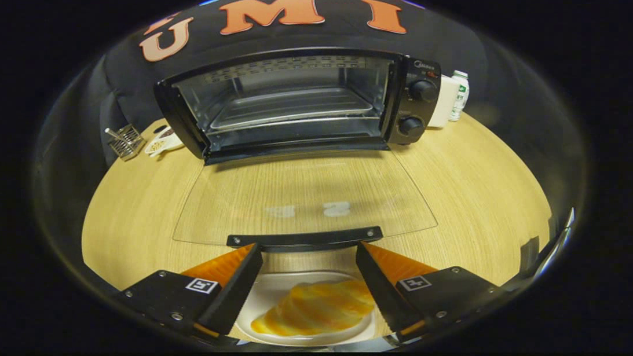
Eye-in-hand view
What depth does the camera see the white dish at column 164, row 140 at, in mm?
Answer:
375 millimetres
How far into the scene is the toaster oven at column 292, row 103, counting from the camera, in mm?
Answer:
301 millimetres
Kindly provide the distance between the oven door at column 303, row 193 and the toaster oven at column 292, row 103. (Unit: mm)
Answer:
178 millimetres
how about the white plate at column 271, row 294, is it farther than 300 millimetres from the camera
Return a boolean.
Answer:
false
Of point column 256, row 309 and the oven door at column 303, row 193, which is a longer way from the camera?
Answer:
the oven door at column 303, row 193
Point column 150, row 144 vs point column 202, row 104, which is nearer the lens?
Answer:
point column 202, row 104
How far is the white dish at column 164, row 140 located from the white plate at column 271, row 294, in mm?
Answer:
490 millimetres
